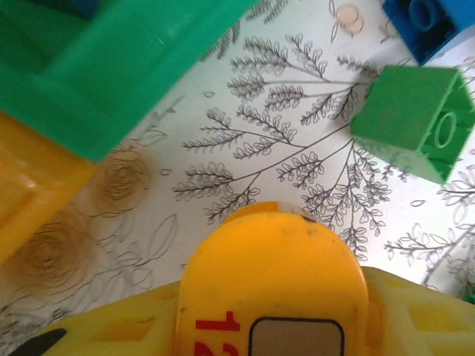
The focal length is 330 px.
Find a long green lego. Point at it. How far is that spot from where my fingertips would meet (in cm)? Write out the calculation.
Where the fingertips would meet: pixel (275, 290), depth ~ 9.4 cm
Long green lego: pixel (417, 119), depth ~ 10.8 cm
Forward = object depth - fingertip depth = 10.8 - 9.4 = 1.4 cm
Right of the fingertips ~ 4.8 cm
Down from the fingertips ~ -5.2 cm
Total distance = sqrt(forward**2 + right**2 + down**2) = sqrt(1.4**2 + 4.8**2 + (-5.2)**2) = 7.2 cm
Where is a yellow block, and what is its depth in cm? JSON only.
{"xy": [42, 175], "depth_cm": 9.9}
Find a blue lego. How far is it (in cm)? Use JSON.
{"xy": [436, 9], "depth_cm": 11.5}
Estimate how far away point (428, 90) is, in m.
0.11
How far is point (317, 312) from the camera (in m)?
0.06
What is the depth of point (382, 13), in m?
0.14
